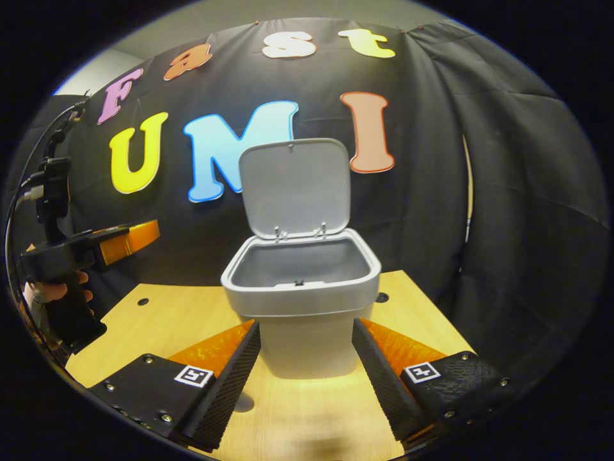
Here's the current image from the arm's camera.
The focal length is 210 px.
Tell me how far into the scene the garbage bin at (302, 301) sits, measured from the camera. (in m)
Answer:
Approximately 0.226 m.
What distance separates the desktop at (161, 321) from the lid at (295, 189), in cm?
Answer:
Approximately 61.1 cm.
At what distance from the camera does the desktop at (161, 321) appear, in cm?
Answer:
Approximately 46.6 cm.
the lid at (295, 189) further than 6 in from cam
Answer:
Yes.
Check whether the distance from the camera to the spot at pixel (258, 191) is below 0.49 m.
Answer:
Yes.
